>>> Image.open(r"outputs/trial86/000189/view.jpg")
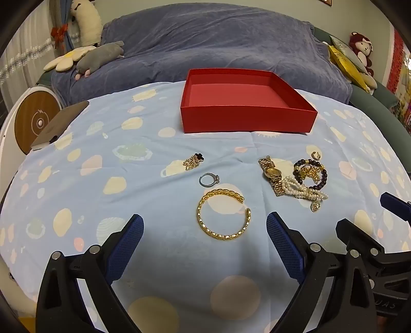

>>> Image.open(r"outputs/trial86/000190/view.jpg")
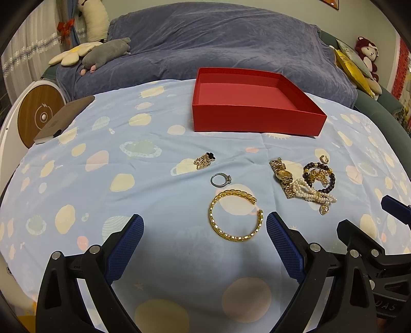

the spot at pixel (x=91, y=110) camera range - 0.329 m
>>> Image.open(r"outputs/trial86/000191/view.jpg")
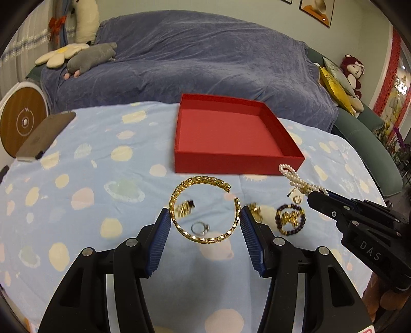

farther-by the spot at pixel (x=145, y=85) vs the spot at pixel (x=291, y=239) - 0.520 m
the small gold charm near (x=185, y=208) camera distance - 0.223 m
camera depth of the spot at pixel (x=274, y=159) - 0.257 m
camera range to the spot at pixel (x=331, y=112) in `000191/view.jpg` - 0.891 m
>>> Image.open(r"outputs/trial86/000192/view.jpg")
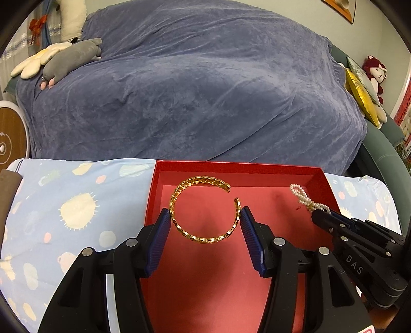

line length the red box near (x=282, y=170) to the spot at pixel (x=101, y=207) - 0.254 m
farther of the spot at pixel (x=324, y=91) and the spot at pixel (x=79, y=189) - The spot at pixel (x=324, y=91)
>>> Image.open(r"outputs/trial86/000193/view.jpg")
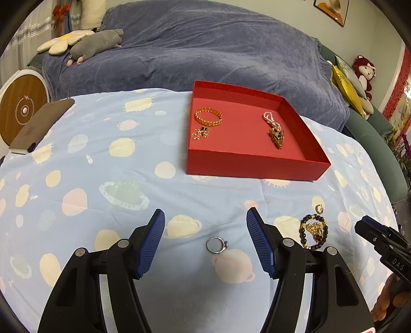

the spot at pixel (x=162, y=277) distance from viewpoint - 0.132 m
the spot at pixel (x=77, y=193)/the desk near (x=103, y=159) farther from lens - The desk near (x=103, y=159)
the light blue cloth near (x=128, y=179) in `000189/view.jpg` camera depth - 0.195 m
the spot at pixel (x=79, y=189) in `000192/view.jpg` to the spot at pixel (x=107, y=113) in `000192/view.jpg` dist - 0.516 m
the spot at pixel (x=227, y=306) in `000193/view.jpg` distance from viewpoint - 0.122 m
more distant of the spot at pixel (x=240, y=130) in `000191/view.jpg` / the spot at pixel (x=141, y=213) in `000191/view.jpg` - The spot at pixel (x=240, y=130) in `000191/view.jpg`
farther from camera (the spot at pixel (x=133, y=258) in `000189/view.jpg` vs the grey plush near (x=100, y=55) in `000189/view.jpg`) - The grey plush near (x=100, y=55) in `000189/view.jpg`
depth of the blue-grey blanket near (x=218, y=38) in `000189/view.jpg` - 0.869 m
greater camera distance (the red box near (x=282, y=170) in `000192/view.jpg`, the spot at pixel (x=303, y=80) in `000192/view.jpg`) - The spot at pixel (x=303, y=80) in `000192/view.jpg`
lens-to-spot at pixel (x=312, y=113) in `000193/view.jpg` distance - 0.808 m
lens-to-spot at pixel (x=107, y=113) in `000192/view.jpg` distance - 0.552 m
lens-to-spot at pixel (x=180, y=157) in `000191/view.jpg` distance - 0.239 m
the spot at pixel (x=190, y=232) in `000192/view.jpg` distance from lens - 0.178 m
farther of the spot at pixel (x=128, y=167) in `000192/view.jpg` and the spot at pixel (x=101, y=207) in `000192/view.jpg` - The spot at pixel (x=128, y=167) in `000192/view.jpg`
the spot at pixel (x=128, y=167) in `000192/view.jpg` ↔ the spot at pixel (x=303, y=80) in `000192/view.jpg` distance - 0.974 m
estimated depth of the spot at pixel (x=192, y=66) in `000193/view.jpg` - 0.667 m
